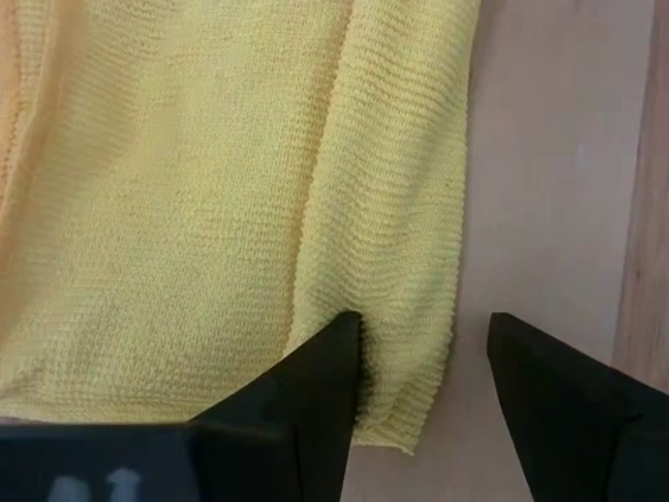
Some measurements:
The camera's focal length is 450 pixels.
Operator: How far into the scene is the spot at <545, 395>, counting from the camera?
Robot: 7.3 cm
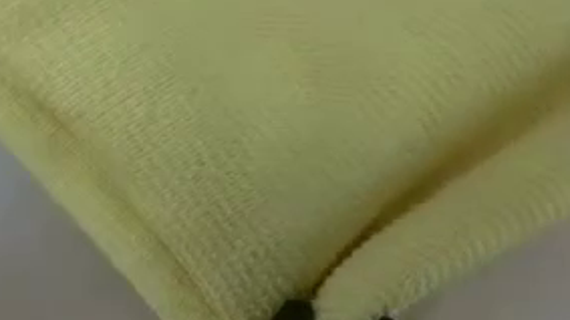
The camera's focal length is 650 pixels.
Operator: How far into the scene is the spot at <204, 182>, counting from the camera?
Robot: 11.4 cm
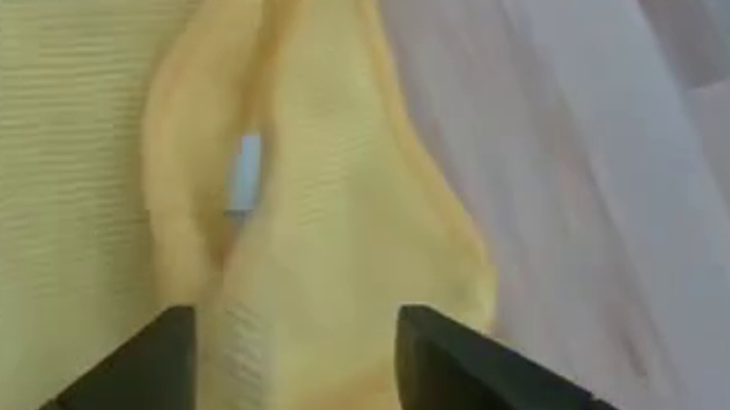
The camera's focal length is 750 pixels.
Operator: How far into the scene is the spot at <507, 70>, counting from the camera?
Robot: 22.6 cm
